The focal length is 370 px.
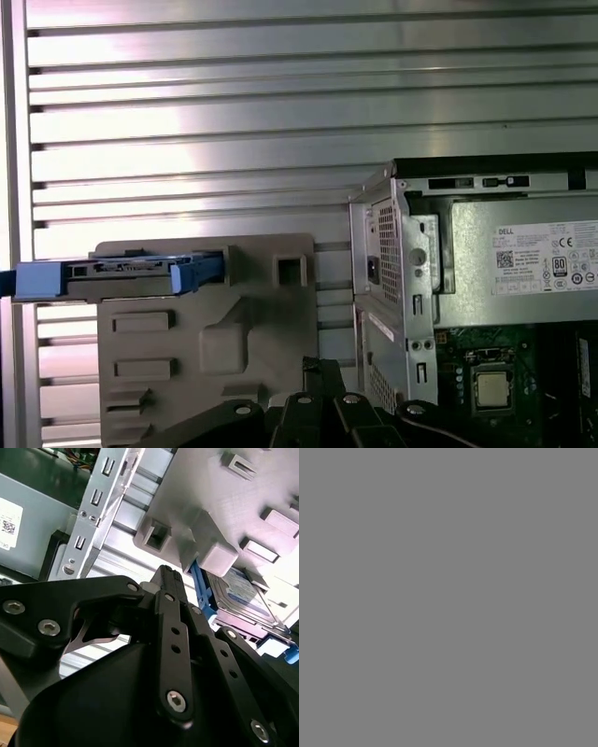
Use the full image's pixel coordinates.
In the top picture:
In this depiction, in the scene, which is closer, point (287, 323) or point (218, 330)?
point (218, 330)

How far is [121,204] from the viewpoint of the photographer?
37.7cm

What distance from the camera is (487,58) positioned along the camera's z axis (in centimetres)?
39.1

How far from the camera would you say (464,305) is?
0.22 m

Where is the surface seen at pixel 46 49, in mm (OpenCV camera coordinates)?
(-262, -186, 379)

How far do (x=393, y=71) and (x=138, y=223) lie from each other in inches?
12.18

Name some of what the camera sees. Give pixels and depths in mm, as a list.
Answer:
- disk (121, 275): 221 mm

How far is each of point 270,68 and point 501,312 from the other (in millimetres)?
312

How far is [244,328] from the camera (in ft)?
0.87

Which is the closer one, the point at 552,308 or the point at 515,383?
the point at 552,308

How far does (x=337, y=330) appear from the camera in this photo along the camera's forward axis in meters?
0.38

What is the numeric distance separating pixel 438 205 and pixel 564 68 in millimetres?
313

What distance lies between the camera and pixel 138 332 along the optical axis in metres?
0.36

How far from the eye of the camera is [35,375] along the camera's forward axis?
0.37 metres

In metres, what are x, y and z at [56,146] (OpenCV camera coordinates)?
(-0.252, -0.085, 0.379)

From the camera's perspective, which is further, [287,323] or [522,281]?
[287,323]

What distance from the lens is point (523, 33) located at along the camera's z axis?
1.287ft

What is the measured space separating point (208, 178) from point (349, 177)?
144 millimetres
